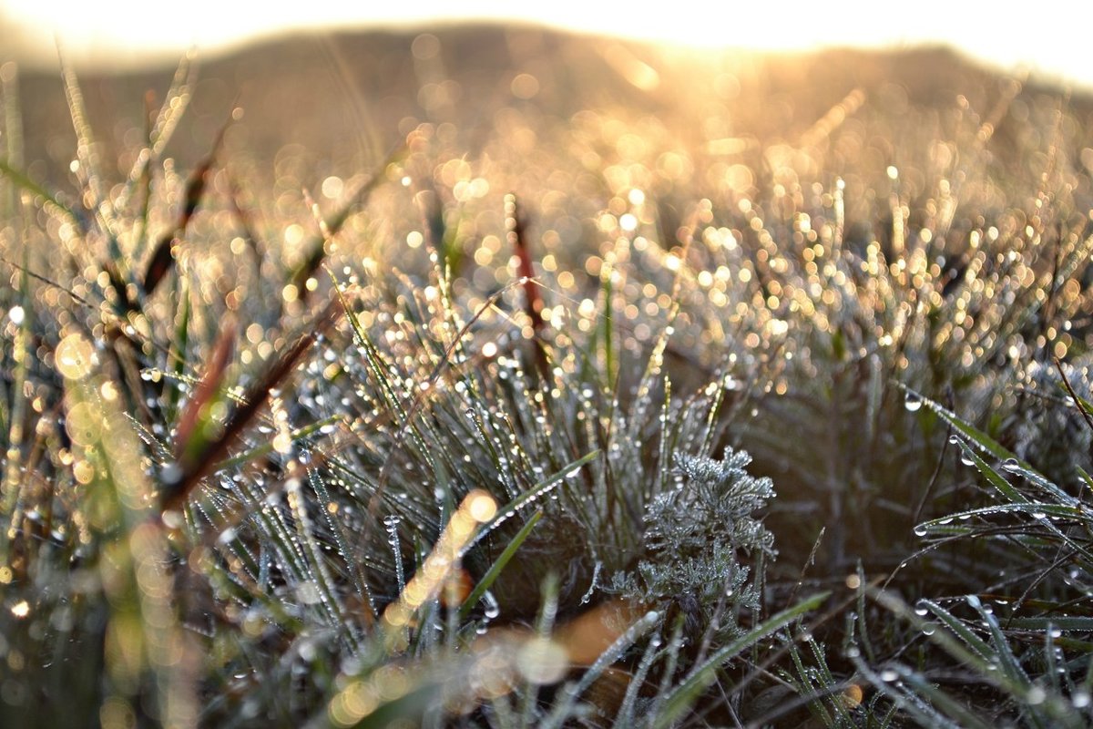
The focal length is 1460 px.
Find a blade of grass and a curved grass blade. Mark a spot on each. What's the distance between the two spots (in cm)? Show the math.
Blade of grass: at (497, 566), depth ≈ 41.9 cm
Curved grass blade: at (528, 497), depth ≈ 43.0 cm
Gap across the image ≈ 2.1 cm
Depth gap = 43.0 − 41.9 = 1.1 cm
Distance = √(gap across the image² + depth gap²) = √(2.1² + 1.1²) = 2.4 cm
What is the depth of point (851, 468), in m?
0.534
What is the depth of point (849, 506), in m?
0.523
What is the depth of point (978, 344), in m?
0.565
